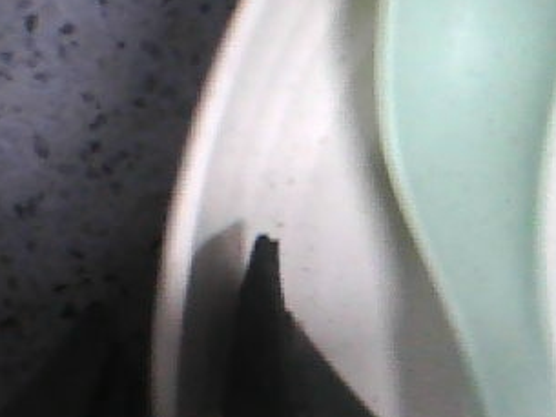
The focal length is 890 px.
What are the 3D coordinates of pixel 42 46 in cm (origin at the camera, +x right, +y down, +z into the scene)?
(-3.4, -2.3, 12.6)

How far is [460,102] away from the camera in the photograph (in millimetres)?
141

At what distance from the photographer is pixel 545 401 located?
0.490 feet

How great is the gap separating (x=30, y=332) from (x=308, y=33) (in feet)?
0.203

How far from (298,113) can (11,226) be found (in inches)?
1.87

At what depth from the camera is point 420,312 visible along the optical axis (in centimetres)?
15.3

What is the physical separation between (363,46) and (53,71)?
0.166 ft

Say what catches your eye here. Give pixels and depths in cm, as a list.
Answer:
- spoon (482, 82): 14.2 cm

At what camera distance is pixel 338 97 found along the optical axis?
0.475ft

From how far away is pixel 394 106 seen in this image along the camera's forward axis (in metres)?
0.136

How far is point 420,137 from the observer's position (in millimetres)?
138

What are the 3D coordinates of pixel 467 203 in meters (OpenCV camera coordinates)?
(0.029, -0.001, 0.142)

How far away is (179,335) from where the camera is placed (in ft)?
0.364

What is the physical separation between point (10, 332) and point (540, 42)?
3.65 inches

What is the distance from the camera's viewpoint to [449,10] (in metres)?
0.138

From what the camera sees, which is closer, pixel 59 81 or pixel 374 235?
pixel 59 81

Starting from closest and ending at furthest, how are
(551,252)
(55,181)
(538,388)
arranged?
(55,181)
(538,388)
(551,252)

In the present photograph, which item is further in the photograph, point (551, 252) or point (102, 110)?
point (551, 252)
